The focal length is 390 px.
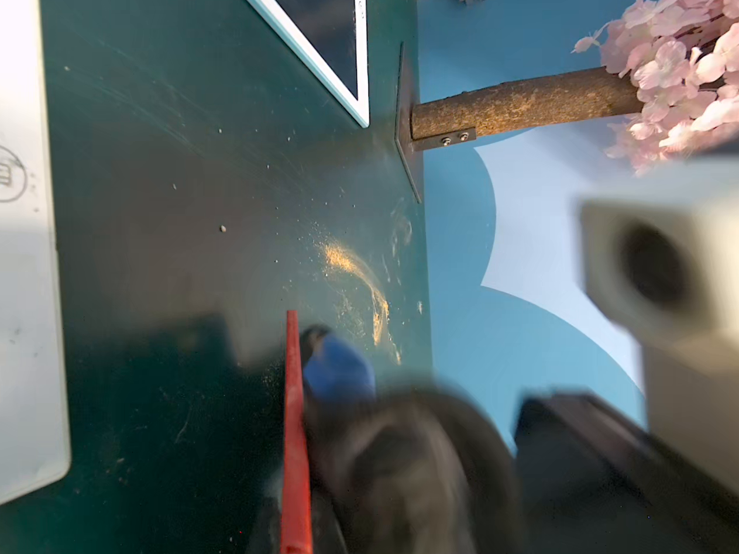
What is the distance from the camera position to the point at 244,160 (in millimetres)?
183

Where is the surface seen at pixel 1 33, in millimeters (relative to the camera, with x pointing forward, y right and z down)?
(82, -92, -58)

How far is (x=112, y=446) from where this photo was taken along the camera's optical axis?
0.369ft

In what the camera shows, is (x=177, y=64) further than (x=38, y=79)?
Yes

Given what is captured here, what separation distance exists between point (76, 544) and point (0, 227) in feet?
0.288

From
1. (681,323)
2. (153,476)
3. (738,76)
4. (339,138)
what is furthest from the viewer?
(738,76)

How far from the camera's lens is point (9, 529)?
84 millimetres

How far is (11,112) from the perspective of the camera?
0.276ft

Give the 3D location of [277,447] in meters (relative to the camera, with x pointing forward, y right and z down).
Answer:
(0.209, -0.052, 0.088)

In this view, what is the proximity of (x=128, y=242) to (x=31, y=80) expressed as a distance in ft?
0.163

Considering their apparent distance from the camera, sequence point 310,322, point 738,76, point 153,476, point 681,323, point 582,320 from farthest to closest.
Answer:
point 582,320 > point 738,76 > point 310,322 > point 153,476 > point 681,323

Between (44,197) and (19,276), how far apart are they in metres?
0.021

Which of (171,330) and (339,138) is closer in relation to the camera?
(171,330)

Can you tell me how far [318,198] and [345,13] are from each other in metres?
0.152

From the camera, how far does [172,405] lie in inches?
5.39

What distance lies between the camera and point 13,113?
3.32 inches

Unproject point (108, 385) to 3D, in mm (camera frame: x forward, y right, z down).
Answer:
(111, -83, 33)

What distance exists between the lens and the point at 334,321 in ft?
0.945

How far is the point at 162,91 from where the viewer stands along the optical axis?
0.439 ft

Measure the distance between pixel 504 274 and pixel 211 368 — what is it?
578 millimetres

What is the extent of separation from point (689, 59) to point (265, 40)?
40.4 centimetres

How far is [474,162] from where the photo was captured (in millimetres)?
662
